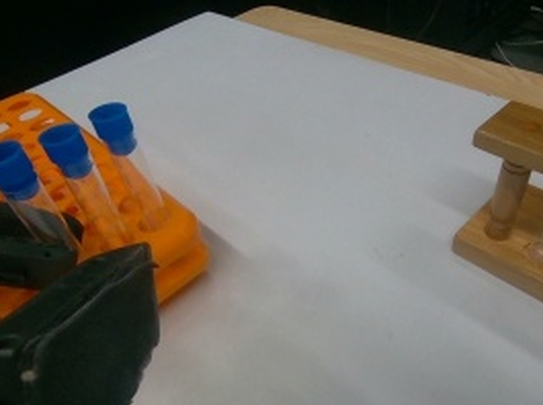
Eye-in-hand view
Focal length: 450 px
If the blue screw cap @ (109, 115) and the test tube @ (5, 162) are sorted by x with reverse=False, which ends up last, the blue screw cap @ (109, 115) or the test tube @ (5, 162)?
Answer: The blue screw cap.
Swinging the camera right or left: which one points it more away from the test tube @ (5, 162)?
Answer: Right.
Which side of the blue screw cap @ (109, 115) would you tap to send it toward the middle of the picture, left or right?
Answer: Left.
